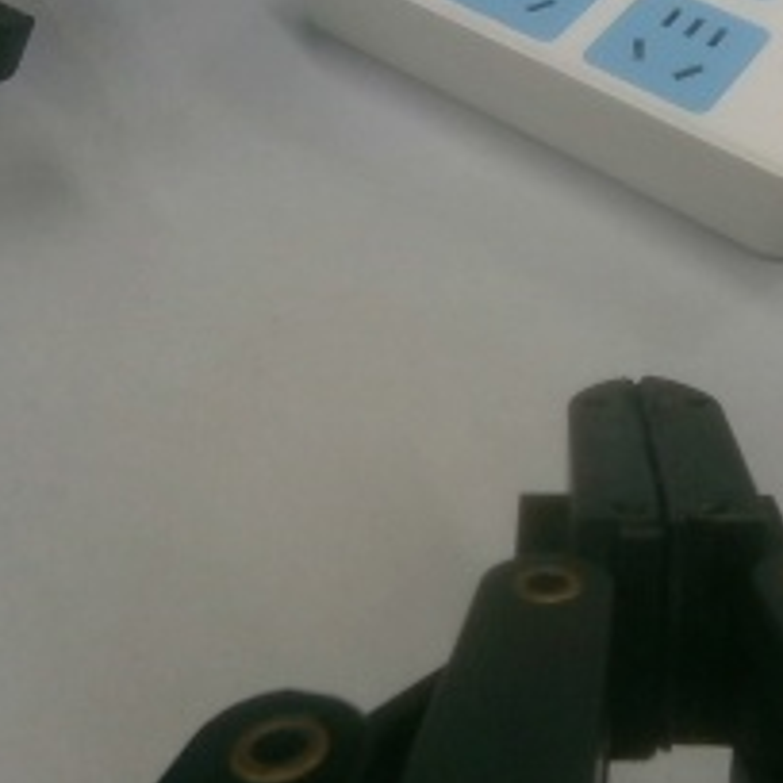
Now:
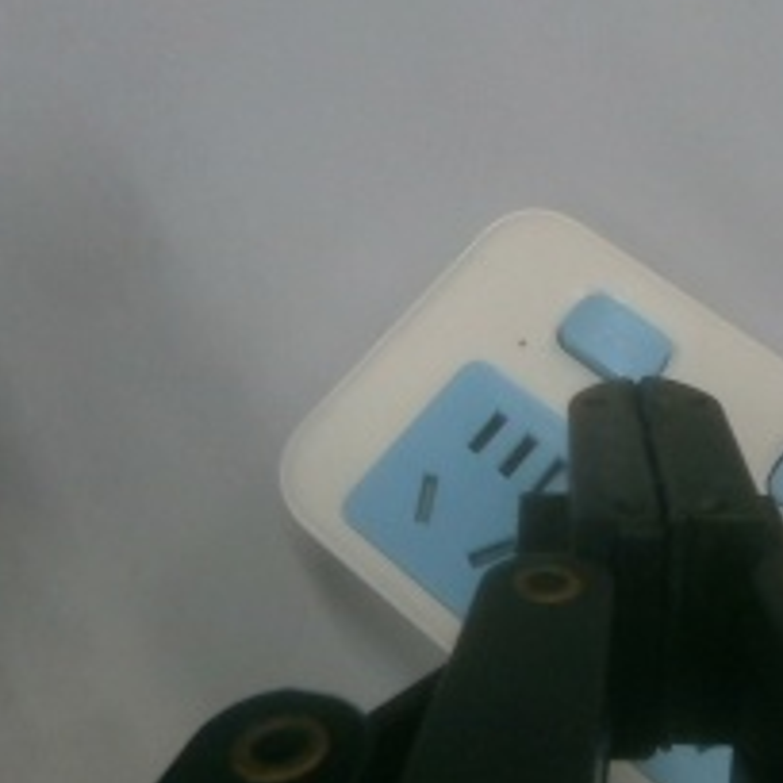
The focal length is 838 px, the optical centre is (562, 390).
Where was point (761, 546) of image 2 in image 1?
on the gripper
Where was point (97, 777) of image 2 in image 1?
[163, 142]
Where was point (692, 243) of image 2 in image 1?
out of view
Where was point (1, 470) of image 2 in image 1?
[92, 11]
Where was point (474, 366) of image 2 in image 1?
out of view
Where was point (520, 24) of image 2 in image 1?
out of view
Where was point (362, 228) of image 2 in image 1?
out of view
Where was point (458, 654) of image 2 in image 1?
on the gripper
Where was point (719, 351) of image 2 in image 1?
out of view
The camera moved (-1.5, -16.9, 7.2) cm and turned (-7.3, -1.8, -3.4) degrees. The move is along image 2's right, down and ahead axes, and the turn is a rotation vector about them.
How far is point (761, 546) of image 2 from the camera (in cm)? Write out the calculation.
Same point in image 1: it moves with the camera, so can't triangulate
Depth ≈ 8.0 cm
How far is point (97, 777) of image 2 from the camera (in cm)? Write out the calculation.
Same point in image 1: (163, 142)
Lens distortion: small
With the camera's turn undone = (163, 142) rotated by (7.3, 1.8, 3.4) degrees = (195, 1)
Disparity in y = 1 - 777 = -776 px
Pixels from centre = 1 - 390 = -389 px
Depth = (focal length · move down - pixels from centre · move ahead) / disparity = (838 · (-16.9) - (-389) · 7.2) / (-776) = (-14162.2 - (-2800.8)) / (-776) = -11361.4 / (-776) = 14.6 cm
